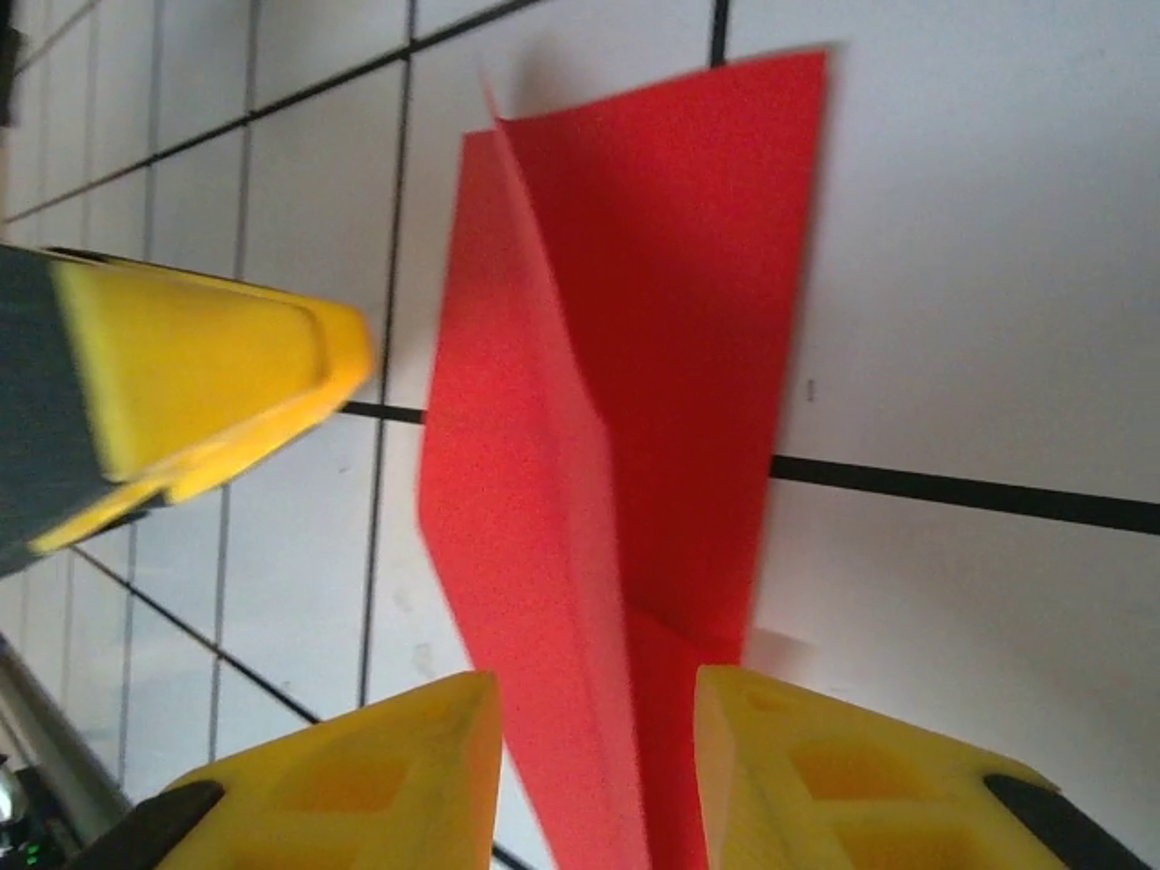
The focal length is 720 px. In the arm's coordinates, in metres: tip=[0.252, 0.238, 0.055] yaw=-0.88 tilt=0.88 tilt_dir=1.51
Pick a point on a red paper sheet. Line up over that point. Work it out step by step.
Red paper sheet: at (629, 240)
Going straight down, the gripper lands at: (759, 652)
Gap right in the picture ≈ -0.022 m
Gap up in the picture ≈ 0.080 m
Picture right, in the arm's axes = (cos(yaw), sin(yaw)) = (cos(-0.88), sin(-0.88)) = (0.637, -0.771)
Picture up, in the arm's axes = (-sin(yaw), cos(yaw)) = (0.771, 0.637)
Move = gap right × picture right + gap up × picture up = -0.022 × (0.637, -0.771) + 0.080 × (0.771, 0.637) = (0.048, 0.068) m
Goal = tip + move = (0.252, 0.238) + (0.048, 0.068) = (0.300, 0.306) m
Length of the move = √(0.048² + 0.068²) = 0.083 m
Lined up before the move (within 0.02 m)? 0.083 ≥ 0.02, so no
